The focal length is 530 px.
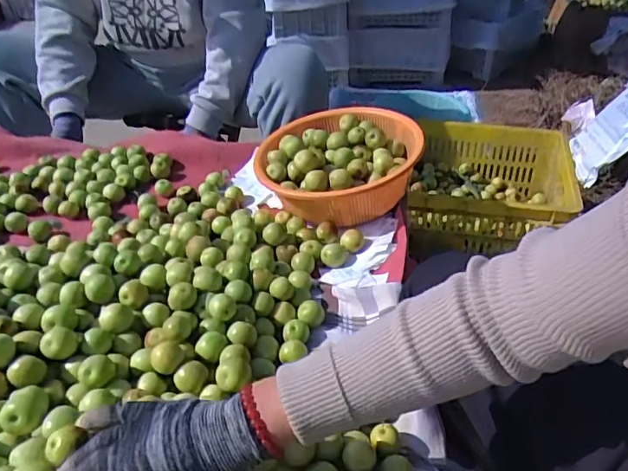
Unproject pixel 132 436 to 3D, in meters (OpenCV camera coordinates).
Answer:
(-0.133, 0.149, 0.402)

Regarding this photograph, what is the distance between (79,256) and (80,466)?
352 millimetres

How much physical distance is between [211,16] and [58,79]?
0.431 metres

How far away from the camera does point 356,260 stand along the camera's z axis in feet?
2.501

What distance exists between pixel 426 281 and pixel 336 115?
0.411 metres

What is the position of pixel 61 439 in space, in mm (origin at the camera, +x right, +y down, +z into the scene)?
(-200, 162, 435)

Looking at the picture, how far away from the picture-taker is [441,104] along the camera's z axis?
1524 mm

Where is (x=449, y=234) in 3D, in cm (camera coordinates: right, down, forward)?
(29.8, -0.3, 113.6)

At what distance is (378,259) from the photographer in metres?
0.752

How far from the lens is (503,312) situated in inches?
13.84

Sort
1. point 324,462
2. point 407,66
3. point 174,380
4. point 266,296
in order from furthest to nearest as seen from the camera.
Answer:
point 407,66
point 266,296
point 174,380
point 324,462

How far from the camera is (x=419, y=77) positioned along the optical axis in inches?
96.27

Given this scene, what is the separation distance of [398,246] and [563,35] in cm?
222.2

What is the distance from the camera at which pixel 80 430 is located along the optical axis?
1.454 feet

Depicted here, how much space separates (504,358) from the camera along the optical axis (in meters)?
0.364

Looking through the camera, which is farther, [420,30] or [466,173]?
[420,30]

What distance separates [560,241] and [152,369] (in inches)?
17.30

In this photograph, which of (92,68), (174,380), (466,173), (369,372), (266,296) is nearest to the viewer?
(369,372)

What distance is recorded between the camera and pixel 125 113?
63.01 inches

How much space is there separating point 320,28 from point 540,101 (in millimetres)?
962

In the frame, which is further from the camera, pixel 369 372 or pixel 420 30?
pixel 420 30

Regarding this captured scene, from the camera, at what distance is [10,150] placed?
3.777 feet

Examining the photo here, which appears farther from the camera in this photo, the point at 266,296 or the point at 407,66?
the point at 407,66
